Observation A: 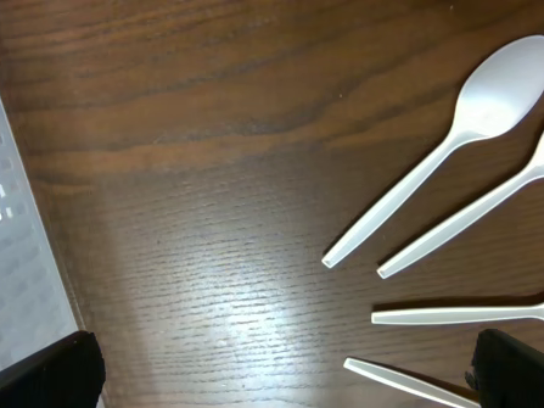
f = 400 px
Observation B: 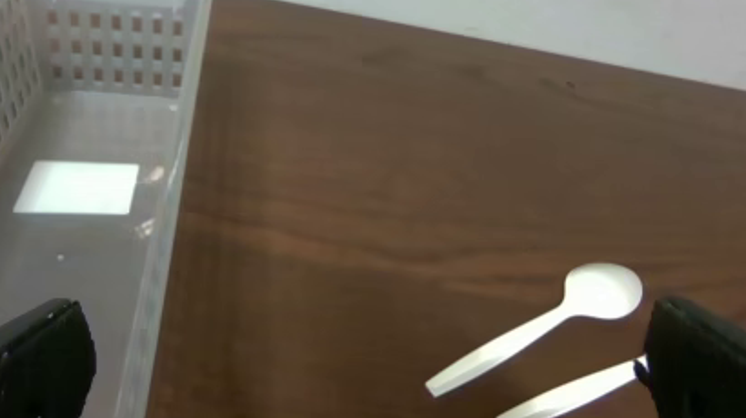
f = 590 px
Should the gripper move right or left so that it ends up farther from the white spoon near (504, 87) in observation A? Left
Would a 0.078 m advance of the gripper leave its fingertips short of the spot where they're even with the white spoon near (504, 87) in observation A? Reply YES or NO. YES
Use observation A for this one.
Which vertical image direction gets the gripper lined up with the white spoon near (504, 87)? Up
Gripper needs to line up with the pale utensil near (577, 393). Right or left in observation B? Right
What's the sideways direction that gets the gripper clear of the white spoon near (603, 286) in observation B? Left
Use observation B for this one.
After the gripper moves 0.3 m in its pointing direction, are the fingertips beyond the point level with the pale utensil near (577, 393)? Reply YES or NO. YES
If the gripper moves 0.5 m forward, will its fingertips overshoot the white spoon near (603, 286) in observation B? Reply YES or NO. YES
